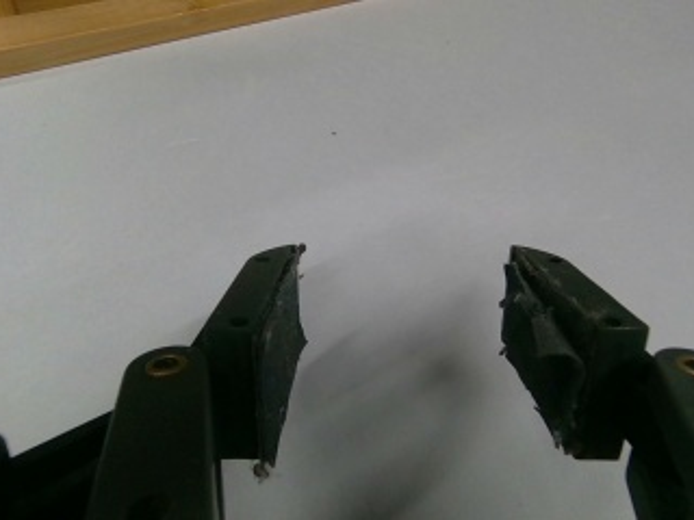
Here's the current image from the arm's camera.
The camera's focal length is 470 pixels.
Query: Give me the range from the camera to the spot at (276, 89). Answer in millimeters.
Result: approximately 176 mm
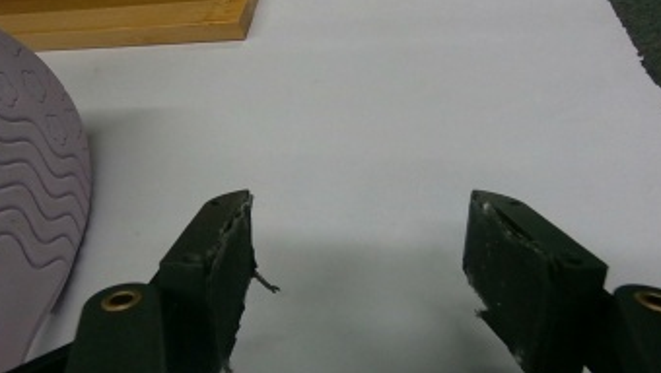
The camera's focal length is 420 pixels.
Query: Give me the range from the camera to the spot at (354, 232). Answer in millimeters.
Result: approximately 133 mm
